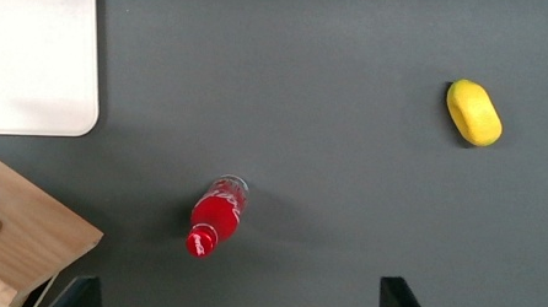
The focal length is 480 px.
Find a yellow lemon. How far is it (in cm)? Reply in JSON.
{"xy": [471, 106], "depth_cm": 55.7}
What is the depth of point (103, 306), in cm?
67.4
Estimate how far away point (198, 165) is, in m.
0.64
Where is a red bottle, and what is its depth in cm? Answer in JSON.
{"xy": [216, 213], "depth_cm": 50.8}
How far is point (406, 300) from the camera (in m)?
0.12
